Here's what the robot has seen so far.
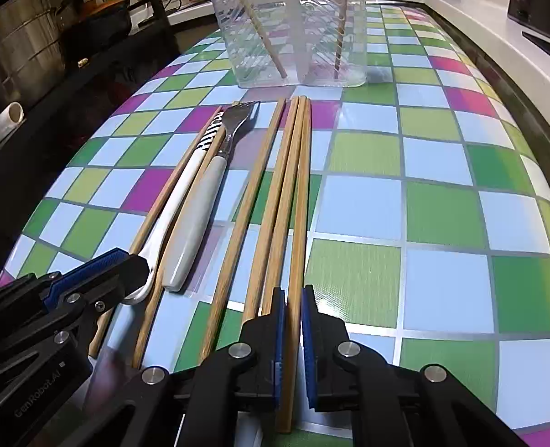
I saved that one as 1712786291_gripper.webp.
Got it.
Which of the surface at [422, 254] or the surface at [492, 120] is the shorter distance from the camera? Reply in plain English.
The closer one is the surface at [422, 254].
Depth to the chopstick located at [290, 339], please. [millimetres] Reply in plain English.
About 118 mm.
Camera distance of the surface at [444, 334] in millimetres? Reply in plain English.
Estimated at 103 mm.
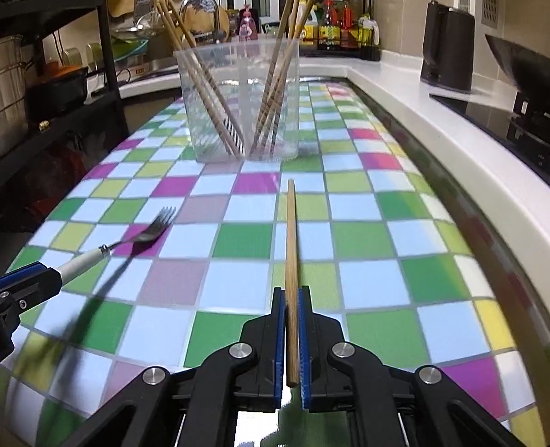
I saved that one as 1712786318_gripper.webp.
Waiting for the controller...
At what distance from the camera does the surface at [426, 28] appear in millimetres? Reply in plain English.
Estimated at 520 mm.
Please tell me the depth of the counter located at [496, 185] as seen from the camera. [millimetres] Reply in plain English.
Approximately 200 mm.
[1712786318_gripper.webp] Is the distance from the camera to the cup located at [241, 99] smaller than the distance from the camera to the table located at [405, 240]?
No.
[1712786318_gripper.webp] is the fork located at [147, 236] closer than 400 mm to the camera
Yes.
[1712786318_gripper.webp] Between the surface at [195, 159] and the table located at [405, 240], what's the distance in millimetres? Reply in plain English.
Somewhere around 292 mm.
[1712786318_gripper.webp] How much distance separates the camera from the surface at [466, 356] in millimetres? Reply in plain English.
133 mm.
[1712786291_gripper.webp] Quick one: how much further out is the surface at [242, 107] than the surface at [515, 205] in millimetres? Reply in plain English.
Depth difference is 98 mm.
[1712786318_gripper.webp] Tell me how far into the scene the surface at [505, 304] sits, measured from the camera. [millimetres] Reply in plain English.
It's roughly 184 mm from the lens.
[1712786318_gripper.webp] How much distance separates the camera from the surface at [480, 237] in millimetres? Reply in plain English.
245 mm from the camera.
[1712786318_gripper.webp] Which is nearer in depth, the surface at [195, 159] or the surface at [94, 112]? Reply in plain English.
The surface at [195, 159] is nearer.
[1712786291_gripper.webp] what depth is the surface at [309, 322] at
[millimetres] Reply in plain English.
Looks like 94 mm.
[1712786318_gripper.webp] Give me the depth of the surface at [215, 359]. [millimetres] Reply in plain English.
I'd say 73 mm.
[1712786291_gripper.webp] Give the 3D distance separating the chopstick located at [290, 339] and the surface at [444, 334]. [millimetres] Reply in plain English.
Looks like 72 mm.
